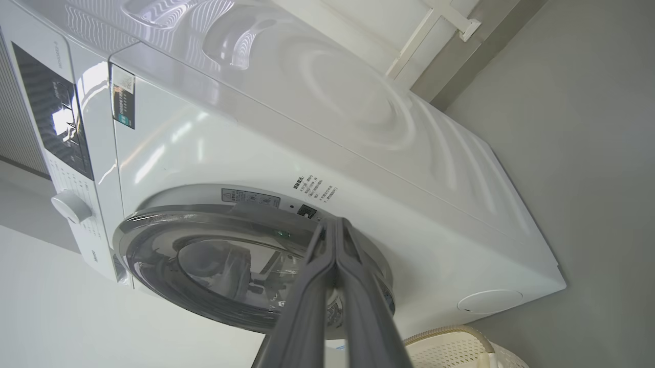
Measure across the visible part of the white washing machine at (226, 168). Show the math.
Real size ≈ 84.7 cm
Edge pixels: (49, 168), (502, 168)
Size in the image = 502 − 49 = 453 px
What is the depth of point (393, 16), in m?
0.821
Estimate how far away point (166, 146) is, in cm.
27.4
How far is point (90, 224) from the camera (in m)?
0.398
